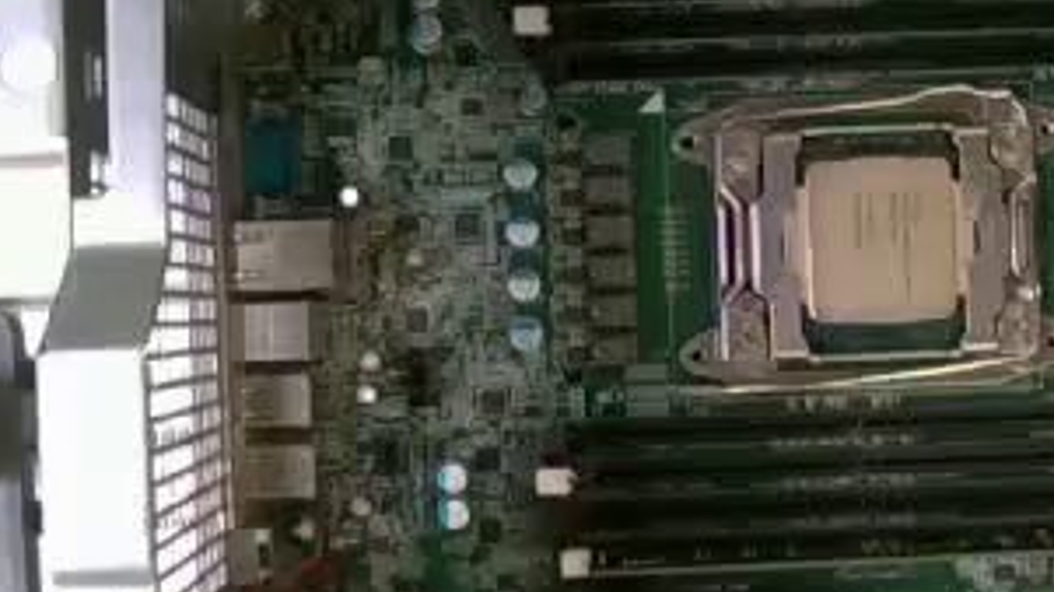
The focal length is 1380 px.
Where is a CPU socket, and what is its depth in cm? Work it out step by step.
Position in the image: (870, 218)
Endpoints: (715, 245), (1037, 235)
Span in the image = sqrt((1037 - 715)^2 + (245 - 235)^2) = 322 px
Physical span: about 8.3 cm
Distance = focal length * physical span / span in the image = 1380 * 8.3 / 322 = 35.6 cm
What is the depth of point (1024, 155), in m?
0.35
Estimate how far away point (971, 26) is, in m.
0.36
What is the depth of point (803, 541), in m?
0.36
